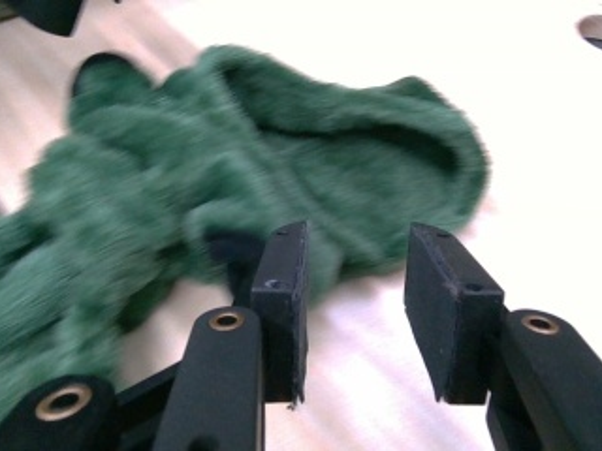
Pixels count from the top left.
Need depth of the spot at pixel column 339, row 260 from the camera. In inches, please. 6.7 inches
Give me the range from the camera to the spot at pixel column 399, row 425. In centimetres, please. 14.7 centimetres
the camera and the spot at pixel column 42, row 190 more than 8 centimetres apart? Yes
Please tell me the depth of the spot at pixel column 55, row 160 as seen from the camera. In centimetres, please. 16.6 centimetres
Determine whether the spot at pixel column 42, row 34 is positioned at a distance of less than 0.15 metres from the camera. No
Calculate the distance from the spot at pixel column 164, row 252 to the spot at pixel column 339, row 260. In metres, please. 0.071 metres
